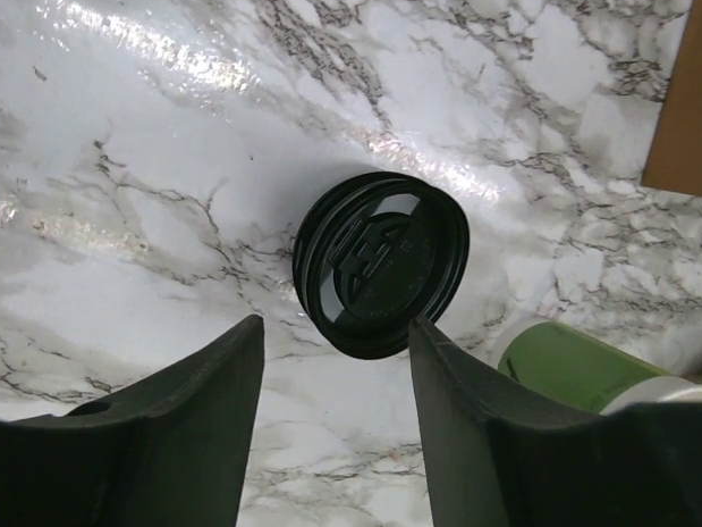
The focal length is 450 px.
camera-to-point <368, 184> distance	0.20 m
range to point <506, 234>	0.27 m
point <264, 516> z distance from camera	0.29 m
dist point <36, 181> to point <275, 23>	0.13 m
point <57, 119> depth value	0.19 m
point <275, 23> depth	0.20 m
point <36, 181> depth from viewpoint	0.20 m
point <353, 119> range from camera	0.23 m
